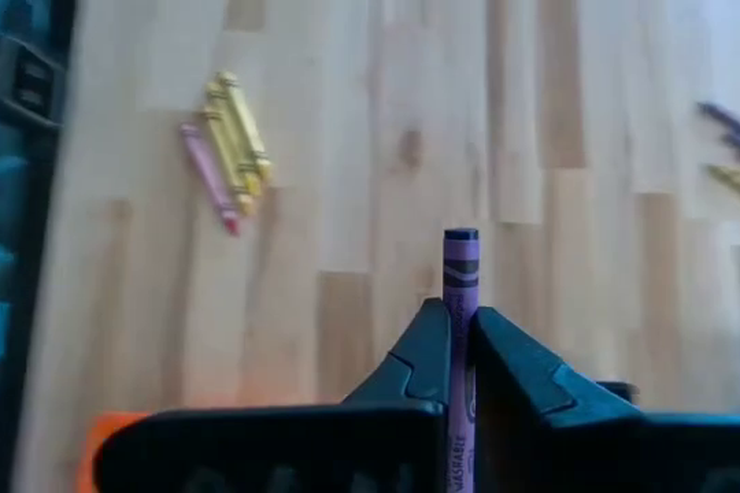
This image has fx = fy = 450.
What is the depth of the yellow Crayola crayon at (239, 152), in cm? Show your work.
Actual size ≈ 9.7 cm
Endpoints: (210, 82), (257, 196)
Size in the image = √((257 - 210)² + (196 - 82)²) = 123 px
Distance from the camera = focal length × actual size / size in the image = 450 × 9.7 / 123 = 35.5 cm
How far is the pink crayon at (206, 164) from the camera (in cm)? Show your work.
Actual size ≈ 8.8 cm
Endpoints: (186, 123), (238, 228)
Size in the image = √((238 - 186)² + (228 - 123)²) = 117 px
Distance from the camera = focal length × actual size / size in the image = 450 × 8.8 / 117 = 33.8 cm
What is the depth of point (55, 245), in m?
0.305
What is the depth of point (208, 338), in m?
0.313
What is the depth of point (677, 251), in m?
0.380
